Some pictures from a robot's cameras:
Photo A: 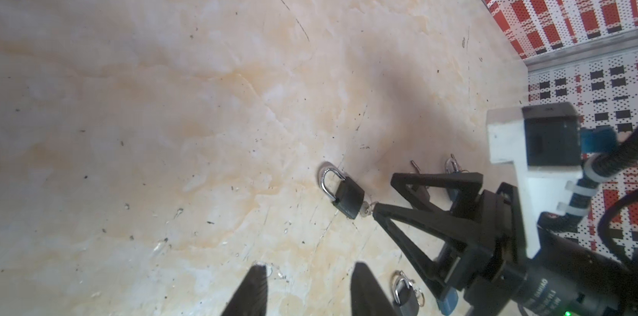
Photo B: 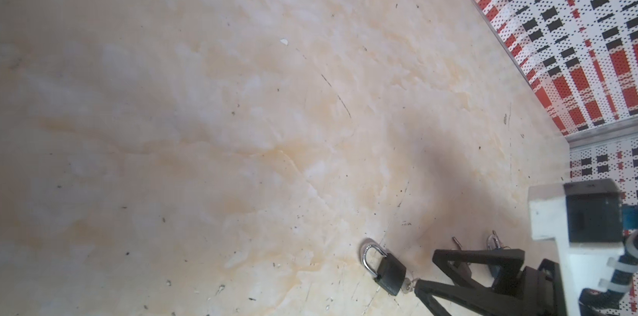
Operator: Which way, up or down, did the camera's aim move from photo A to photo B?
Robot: Up.
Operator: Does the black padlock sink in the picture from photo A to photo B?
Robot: Yes.
